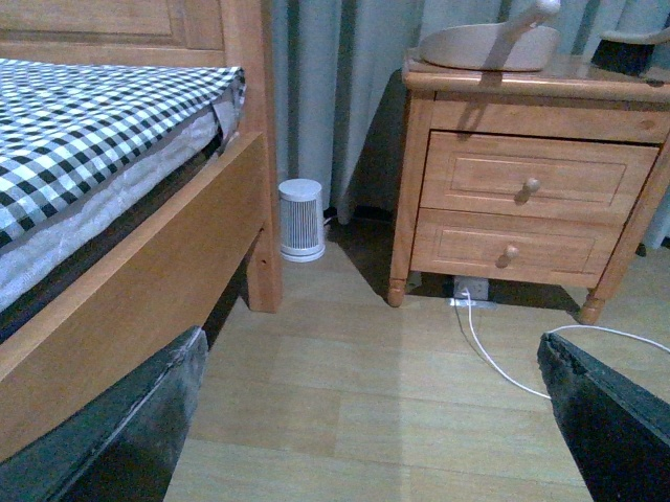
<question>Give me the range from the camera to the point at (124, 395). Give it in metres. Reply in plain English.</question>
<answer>The point at (124, 395) lies at roughly 0.075m from the camera.</answer>
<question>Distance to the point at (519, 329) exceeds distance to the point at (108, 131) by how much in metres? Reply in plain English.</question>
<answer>From the viewpoint, the point at (519, 329) is farther than the point at (108, 131) by approximately 0.513m.</answer>
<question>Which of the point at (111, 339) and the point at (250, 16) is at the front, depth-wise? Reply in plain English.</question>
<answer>Looking at the point at (111, 339) and the point at (250, 16), the camera sits closer to the point at (111, 339).</answer>
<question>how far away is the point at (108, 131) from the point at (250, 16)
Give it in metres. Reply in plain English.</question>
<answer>The point at (250, 16) and the point at (108, 131) sit about 0.352m from each other.</answer>
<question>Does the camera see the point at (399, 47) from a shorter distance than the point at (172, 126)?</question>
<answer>No.</answer>
